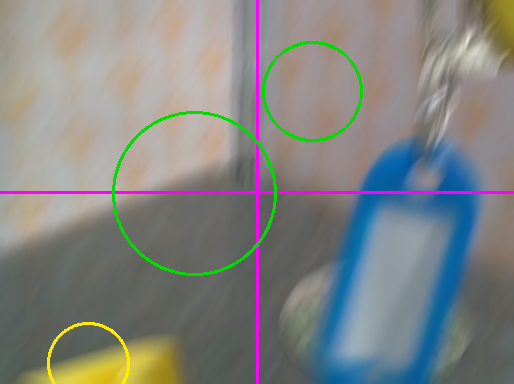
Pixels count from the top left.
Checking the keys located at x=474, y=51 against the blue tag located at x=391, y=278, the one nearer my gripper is the blue tag.
